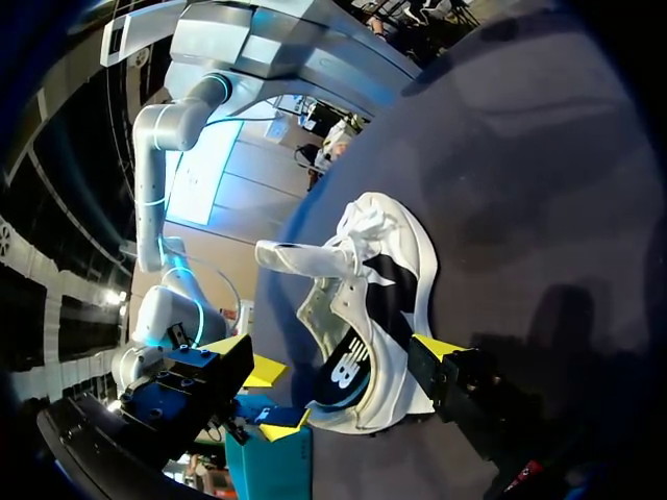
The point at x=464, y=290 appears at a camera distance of 18.7cm.
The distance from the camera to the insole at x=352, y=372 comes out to 17.0cm.
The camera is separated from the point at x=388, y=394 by 15.1cm.
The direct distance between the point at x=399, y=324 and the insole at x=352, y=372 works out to 5.8cm.
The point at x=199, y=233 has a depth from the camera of 194.7cm.
